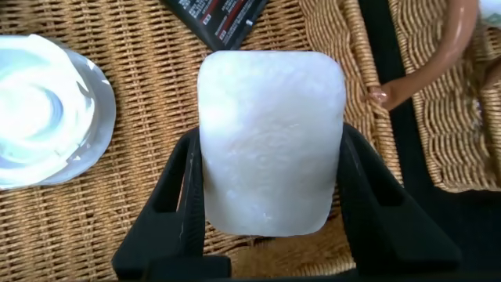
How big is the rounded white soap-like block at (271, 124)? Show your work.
Real span ≈ 8.4 cm
Endpoints: (271, 51), (271, 236)
Apparent span = 236 - 51 = 185 px
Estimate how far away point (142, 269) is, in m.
0.067
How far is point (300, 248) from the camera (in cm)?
18.2
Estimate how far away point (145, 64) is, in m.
0.205
